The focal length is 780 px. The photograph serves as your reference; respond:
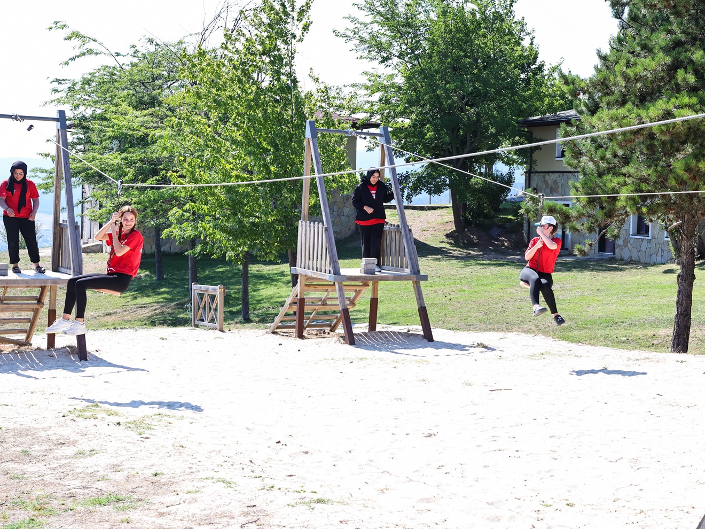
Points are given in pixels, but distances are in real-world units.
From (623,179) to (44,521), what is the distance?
33.6 ft

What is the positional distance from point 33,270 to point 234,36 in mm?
11199

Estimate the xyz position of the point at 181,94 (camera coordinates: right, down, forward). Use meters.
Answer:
(-5.28, -5.25, 23.93)

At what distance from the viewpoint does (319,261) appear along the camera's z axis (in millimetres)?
14306

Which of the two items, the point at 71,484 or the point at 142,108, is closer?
the point at 71,484

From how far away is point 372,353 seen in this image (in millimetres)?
12466

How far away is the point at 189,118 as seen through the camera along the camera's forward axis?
23.0 m

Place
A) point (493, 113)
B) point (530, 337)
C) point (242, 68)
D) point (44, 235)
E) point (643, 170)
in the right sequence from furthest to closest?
point (44, 235), point (493, 113), point (242, 68), point (530, 337), point (643, 170)

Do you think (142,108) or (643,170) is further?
(142,108)

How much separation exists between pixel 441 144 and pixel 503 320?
20560mm

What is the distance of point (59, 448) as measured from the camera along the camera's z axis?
21.4 ft

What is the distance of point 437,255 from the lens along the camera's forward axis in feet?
107

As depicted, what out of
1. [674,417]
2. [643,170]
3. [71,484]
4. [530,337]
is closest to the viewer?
[71,484]

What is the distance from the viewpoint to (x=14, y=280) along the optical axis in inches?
457

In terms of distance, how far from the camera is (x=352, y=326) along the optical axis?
17.1 meters

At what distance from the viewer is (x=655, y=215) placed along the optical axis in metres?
12.5

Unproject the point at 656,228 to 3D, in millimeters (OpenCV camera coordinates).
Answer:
(11684, -1367, 29980)

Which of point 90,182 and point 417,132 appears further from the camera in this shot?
point 417,132

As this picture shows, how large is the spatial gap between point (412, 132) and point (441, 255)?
734 centimetres

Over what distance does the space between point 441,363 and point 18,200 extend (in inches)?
281

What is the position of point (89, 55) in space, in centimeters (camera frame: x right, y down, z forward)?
(-1112, -886, 3270)

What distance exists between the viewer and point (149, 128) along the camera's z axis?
2802 centimetres

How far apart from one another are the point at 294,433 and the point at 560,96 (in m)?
41.6
